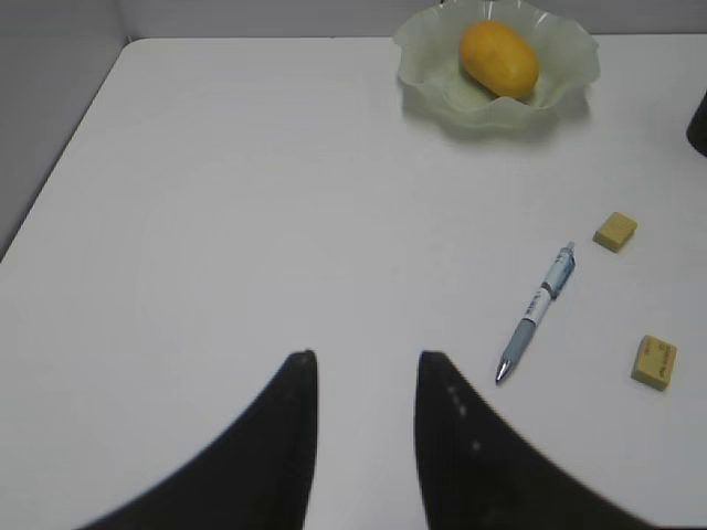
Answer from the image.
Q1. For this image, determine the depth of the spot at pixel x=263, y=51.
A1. 67.6 centimeters from the camera.

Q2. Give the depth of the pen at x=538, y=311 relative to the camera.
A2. Looks like 40.9 centimeters.

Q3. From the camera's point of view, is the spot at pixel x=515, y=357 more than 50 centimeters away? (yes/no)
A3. no

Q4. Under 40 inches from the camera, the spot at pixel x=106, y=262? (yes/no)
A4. yes

